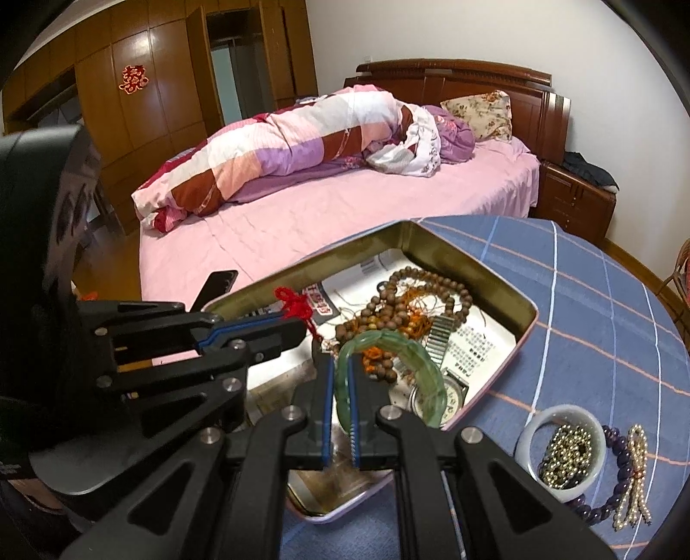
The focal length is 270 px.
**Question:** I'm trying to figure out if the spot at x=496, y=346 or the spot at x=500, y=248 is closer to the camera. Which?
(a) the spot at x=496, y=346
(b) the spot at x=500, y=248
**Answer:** a

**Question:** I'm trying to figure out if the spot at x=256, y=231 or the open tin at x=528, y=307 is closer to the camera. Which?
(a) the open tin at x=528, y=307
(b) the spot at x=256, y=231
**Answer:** a

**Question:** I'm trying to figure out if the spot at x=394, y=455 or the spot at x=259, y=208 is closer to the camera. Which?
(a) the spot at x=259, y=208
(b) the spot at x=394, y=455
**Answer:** b

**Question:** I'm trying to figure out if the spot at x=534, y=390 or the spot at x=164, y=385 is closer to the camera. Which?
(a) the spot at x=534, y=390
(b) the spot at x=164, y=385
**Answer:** b

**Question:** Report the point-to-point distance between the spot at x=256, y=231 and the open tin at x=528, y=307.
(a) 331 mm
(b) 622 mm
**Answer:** b

